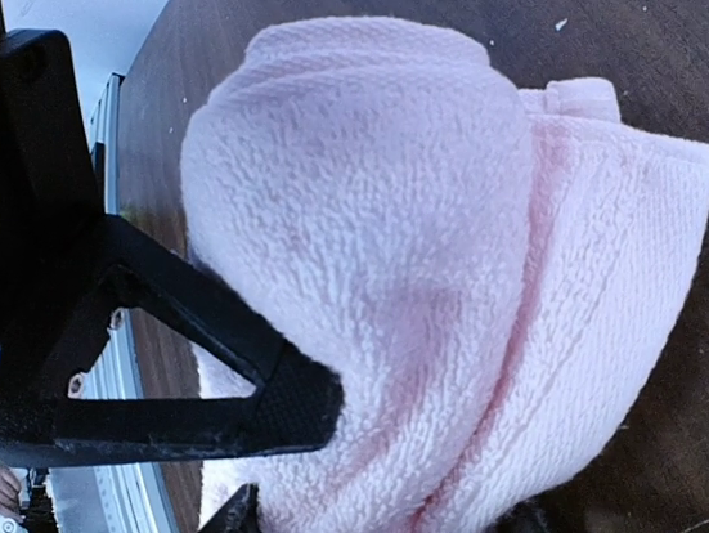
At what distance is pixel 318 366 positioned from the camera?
0.261ft

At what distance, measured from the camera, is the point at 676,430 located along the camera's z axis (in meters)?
0.070

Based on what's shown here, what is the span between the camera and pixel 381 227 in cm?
6.8

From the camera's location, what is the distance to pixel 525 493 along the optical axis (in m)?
0.072

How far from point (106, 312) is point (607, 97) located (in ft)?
0.418

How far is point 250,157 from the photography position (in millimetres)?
71

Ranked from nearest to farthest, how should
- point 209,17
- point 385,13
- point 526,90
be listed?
1. point 526,90
2. point 385,13
3. point 209,17

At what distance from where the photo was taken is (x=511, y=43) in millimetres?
107

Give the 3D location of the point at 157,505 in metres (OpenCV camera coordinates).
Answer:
(-0.132, 0.156, 0.239)

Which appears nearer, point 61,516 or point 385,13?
point 385,13

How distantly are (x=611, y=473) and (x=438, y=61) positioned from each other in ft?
0.308

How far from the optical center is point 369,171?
0.068 metres

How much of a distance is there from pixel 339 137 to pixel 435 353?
0.039m

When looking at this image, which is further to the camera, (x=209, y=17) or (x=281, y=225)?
(x=209, y=17)

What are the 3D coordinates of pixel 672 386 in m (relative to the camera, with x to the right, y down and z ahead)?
(0.066, 0.025, 0.072)

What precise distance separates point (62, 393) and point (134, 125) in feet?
1.069

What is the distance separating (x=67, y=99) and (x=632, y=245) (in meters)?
0.119

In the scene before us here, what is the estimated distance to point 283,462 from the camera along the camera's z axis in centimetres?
7.9

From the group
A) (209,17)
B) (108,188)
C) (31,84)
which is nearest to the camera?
(31,84)

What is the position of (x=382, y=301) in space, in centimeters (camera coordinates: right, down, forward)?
(0.5, 0.6, 7.0)

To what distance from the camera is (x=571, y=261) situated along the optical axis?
0.240ft

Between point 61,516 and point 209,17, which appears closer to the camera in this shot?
point 209,17

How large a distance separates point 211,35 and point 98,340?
23.5 centimetres
